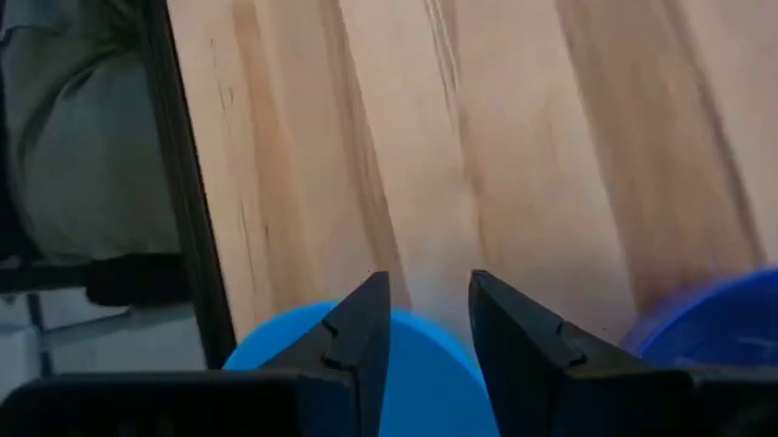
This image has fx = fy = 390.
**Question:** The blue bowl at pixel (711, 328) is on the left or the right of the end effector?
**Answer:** right

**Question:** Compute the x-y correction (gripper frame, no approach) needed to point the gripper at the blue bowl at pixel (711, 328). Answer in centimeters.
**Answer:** 10.3 right, 3.1 down

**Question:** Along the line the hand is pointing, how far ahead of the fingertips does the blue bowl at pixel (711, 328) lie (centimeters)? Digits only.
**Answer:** 2.2

